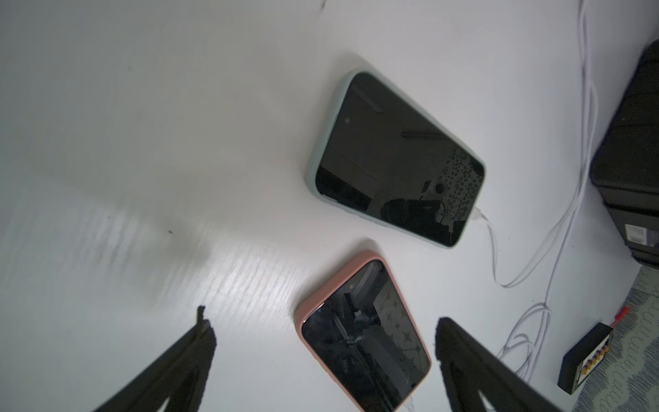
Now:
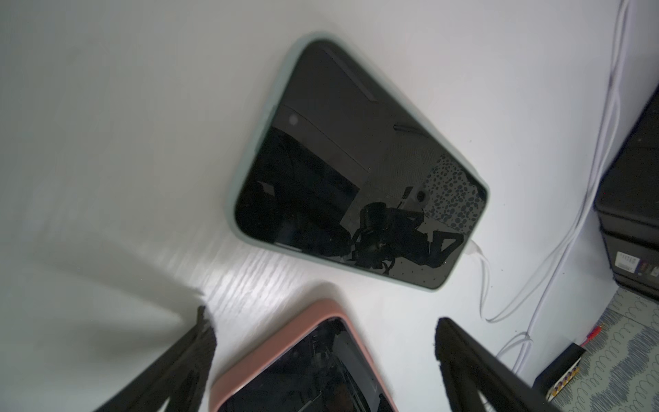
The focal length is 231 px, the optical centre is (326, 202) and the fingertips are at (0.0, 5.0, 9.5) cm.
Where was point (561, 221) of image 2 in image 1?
[560, 196]
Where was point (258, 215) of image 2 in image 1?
[327, 180]
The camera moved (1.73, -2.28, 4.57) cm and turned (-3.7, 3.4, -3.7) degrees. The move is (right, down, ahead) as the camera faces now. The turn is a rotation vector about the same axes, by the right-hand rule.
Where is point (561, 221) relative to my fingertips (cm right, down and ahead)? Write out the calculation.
Same point in image 1: (560, 196)
Lens distortion: small
Corrected for the turn = (560, 196) rotated by (3.7, -3.4, 3.7) degrees = (534, 196)
Disparity in x = 534 − 561 = -27 px
Pixels from centre = 534 − 326 = 208 px
Depth = (focal length × move right − pixels from centre × move ahead) ÷ disparity = (231 × 1.73 − 208 × 4.57) ÷ (-27) = (399.63 − 950.56) ÷ (-27) = -550.93 ÷ (-27) = 20.4 cm
Right of the camera = (x − centre x) × depth ÷ focal length = (561 − 326) × 20.4 ÷ 231 = 20.8 cm
Down from the camera = (y − centre y) × depth ÷ focal length = (221 − 202) × 20.4 ÷ 231 = 1.7 cm
Offset = (right, down, depth) − fingertips = (20.8, 1.7, 20.4) − (0.0, 5.0, 9.5) = (20.8, -3.3, 10.9) cm
Between the fingers? no
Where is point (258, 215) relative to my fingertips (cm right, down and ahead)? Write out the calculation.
Same point in image 1: (327, 180)
Lens distortion: small
Corrected for the turn = (327, 180) rotated by (3.7, -3.4, 3.7) degrees = (315, 164)
Disparity in x = 315 − 258 = 57 px
Pixels from centre = 315 − 326 = -11 px
Depth = (focal length × move right − pixels from centre × move ahead) ÷ disparity = (231 × 1.73 − (-11) × 4.57) ÷ 57 = (399.63 − (-50.27)) ÷ 57 = 449.9 ÷ 57 = 7.9 cm
Right of the camera = (x − centre x) × depth ÷ focal length = (258 − 326) × 7.9 ÷ 231 = -2.3 cm
Down from the camera = (y − centre y) × depth ÷ focal length = (215 − 202) × 7.9 ÷ 231 = 0.4 cm
Offset = (right, down, depth) − fingertips = (-2.3, 0.4, 7.9) − (0.0, 5.0, 9.5) = (-2.3, -4.6, -1.6) cm
Between the fingers? no
